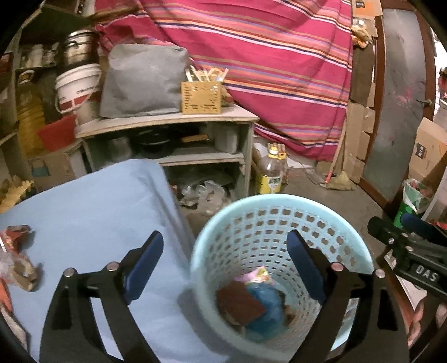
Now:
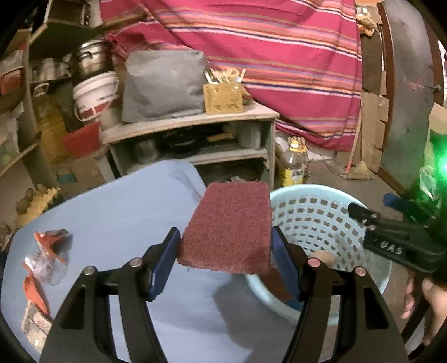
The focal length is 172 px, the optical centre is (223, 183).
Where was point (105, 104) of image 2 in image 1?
[84, 97]
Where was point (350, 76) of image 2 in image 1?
[338, 85]
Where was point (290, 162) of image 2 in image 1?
[268, 169]
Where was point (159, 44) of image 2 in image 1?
[145, 39]
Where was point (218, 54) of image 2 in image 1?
[203, 52]
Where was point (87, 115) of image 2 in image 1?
[66, 107]
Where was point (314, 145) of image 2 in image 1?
[295, 152]
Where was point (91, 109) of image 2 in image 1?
[70, 101]
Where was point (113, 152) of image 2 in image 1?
[86, 147]
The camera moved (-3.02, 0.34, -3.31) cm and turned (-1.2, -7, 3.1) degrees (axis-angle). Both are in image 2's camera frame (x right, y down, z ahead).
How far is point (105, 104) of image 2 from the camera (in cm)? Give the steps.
In image 1: (84, 97)
Lens distortion: too large to triangulate
Estimated depth ≈ 68.9 cm
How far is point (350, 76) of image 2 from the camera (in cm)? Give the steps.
In image 1: (338, 85)
Lens distortion: too large to triangulate
Estimated depth ≈ 83.1 cm
